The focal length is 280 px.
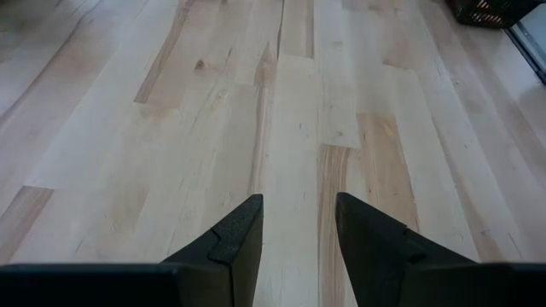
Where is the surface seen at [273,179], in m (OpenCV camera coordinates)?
(-0.002, 0.019, 0.228)

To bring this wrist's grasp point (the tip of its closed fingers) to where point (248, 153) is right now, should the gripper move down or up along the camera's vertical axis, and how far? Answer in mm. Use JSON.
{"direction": "up", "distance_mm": 22}

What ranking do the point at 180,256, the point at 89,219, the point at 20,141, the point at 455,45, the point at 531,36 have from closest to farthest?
the point at 180,256 < the point at 89,219 < the point at 20,141 < the point at 455,45 < the point at 531,36

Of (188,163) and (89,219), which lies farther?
(188,163)

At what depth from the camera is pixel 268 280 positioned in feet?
0.604

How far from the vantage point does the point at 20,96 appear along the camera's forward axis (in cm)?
24.0

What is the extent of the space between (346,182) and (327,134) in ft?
0.175

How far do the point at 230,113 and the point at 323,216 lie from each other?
5.01 inches

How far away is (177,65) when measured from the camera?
0.956ft

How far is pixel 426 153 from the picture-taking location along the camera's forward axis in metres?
0.268

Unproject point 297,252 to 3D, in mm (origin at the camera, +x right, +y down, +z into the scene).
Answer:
(16, 69, 197)

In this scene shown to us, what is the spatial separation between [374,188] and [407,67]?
0.638 feet

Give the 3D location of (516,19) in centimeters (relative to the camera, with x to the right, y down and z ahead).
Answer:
(36.7, -20.9, 41.7)

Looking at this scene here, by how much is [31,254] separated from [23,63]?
0.197m

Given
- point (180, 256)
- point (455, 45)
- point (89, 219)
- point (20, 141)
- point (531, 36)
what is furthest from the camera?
point (531, 36)

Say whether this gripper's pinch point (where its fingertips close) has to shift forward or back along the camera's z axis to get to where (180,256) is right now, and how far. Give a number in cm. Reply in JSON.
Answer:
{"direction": "back", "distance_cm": 4.8}

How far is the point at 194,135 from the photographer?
243mm

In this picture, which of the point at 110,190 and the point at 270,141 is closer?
the point at 110,190

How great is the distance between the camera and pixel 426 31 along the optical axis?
406 mm

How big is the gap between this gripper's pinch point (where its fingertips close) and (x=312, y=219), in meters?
0.109

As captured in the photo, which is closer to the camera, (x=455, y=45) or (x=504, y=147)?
(x=504, y=147)

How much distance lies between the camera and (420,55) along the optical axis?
36.7 cm

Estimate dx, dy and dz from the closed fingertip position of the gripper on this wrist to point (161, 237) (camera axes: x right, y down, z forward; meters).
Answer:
(-0.089, 0.037, 0.080)

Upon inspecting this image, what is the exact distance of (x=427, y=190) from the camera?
0.243 m

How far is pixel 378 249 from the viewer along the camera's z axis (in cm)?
7.0

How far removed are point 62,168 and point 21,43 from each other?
0.170 meters

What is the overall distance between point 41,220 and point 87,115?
96 millimetres
